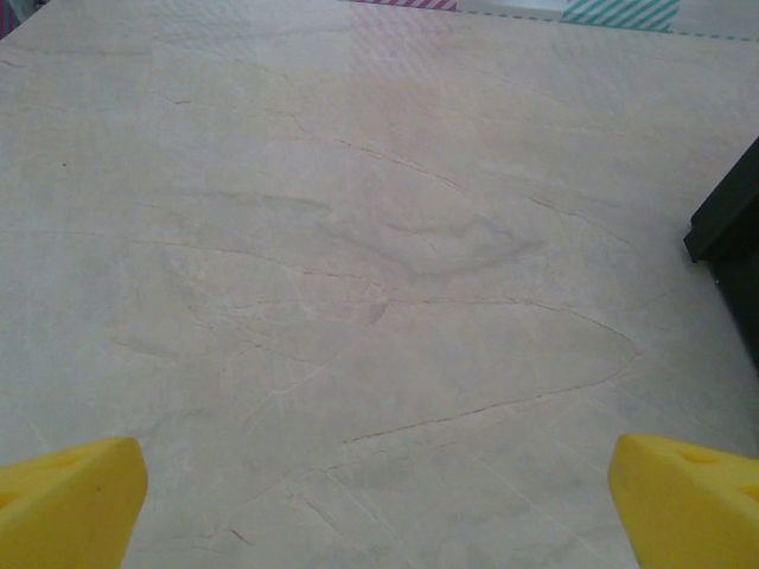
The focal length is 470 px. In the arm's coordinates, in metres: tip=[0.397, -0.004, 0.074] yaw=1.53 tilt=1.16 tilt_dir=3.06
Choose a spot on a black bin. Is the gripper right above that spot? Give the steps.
Black bin: at (726, 219)
Where the gripper would land: (361, 529)
Offset right in the picture ≈ 0.144 m
Offset up in the picture ≈ 0.105 m
Picture right, in the arm's axes = (cos(yaw), sin(yaw)) = (cos(1.53), sin(1.53)) = (0.041, 0.999)
Picture up, in the arm's axes = (-sin(yaw), cos(yaw)) = (-0.999, 0.041)
Move = offset right × picture right + offset up × picture up = 0.144 × (0.041, 0.999) + 0.105 × (-0.999, 0.041) = (-0.099, 0.148) m
Goal = tip + move = (0.397, -0.004) + (-0.099, 0.148) = (0.298, 0.144) m
Length of the move = √((-0.099)² + 0.148²) = 0.178 m
Lined up (within 0.02 m)? 0.178 ≥ 0.02, so no
